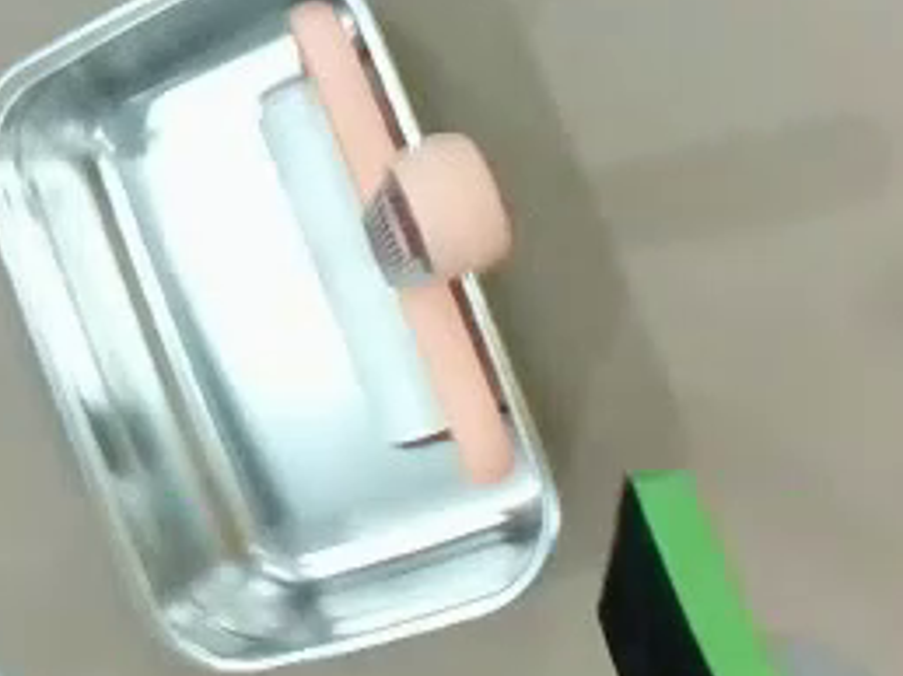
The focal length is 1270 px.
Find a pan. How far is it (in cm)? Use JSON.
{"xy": [50, 110], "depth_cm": 38.2}
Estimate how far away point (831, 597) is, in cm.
33.5
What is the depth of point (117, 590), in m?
0.426
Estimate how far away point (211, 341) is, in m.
0.406
